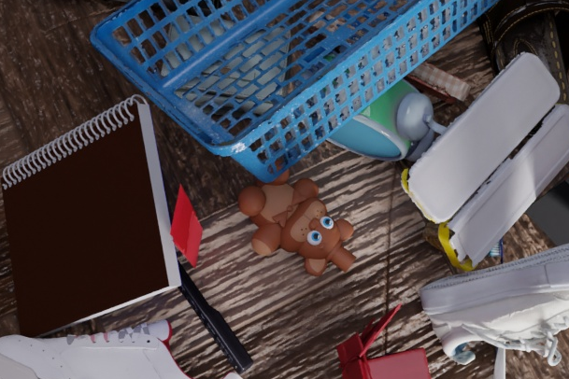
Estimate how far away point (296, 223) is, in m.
0.811
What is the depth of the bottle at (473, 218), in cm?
87.3
